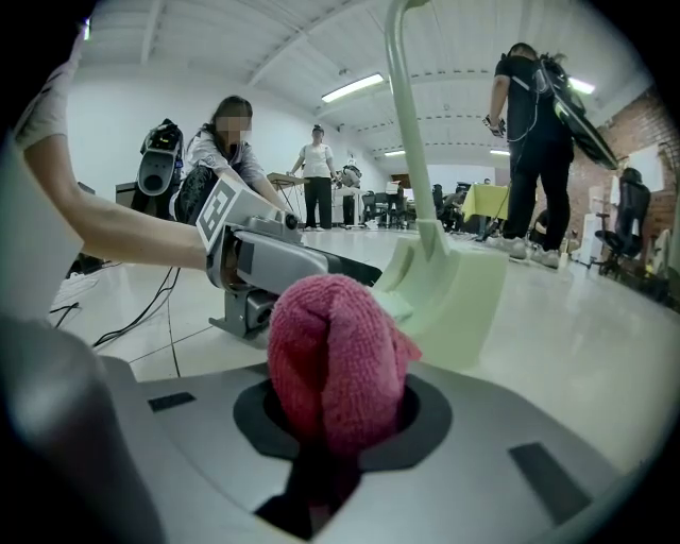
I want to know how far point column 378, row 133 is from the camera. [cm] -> ~391.7 centimetres.
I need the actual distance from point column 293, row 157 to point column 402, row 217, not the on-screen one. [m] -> ~3.118 metres.
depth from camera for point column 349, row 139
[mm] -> ~3986 millimetres.
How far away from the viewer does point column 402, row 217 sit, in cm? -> ~419.8 centimetres.
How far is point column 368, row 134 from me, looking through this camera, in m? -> ~4.031 metres.
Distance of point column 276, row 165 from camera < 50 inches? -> No.
